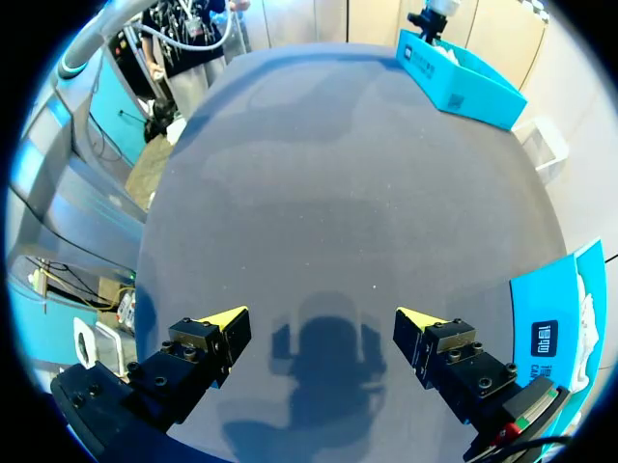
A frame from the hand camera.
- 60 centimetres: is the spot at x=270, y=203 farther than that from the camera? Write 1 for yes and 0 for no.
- 0
